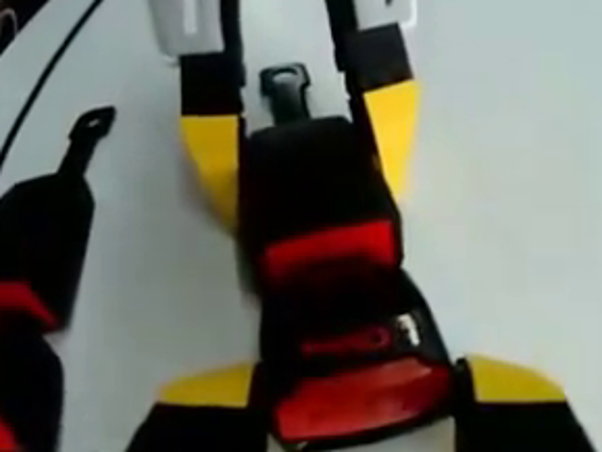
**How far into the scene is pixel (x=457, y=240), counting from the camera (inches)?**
6.3 inches

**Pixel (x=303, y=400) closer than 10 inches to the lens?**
yes

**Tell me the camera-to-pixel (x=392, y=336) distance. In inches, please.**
4.4 inches

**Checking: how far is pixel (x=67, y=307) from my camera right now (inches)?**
5.9 inches

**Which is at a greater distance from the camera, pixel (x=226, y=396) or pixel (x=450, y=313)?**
pixel (x=450, y=313)

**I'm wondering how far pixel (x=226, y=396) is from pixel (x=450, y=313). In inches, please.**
3.3 inches

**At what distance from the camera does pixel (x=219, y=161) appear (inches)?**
6.2 inches

